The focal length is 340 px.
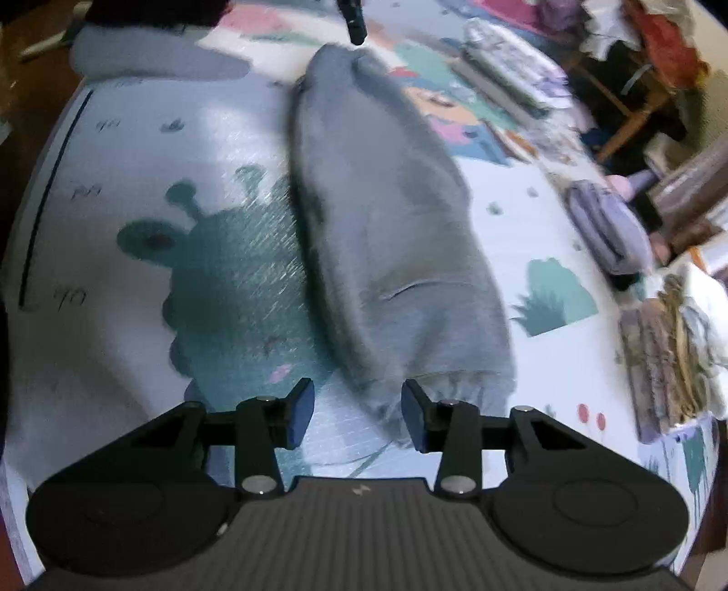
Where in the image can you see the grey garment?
(391, 227)

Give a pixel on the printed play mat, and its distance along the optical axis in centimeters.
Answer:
(137, 255), 20.7 centimeters

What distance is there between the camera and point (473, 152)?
1.499 ft

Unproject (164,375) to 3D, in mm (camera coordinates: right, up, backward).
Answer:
(-122, -43, -184)

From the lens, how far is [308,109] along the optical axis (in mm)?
313

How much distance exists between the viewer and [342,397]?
0.225 metres

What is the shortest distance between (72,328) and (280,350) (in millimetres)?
152

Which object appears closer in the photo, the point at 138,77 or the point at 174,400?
the point at 174,400

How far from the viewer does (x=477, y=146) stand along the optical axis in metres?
0.474

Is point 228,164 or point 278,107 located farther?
point 278,107

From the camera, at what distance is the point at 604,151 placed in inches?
32.89

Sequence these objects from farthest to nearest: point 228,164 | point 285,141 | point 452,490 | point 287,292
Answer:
1. point 285,141
2. point 228,164
3. point 287,292
4. point 452,490

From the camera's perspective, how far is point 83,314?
0.571ft

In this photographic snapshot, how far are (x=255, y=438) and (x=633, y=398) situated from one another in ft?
1.760

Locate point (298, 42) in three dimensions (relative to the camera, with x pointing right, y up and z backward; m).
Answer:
(-0.106, 0.459, -0.451)

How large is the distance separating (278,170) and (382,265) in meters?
0.148

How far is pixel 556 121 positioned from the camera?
0.865 meters

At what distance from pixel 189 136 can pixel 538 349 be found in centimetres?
41.9

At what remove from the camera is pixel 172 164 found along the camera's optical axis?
251 mm
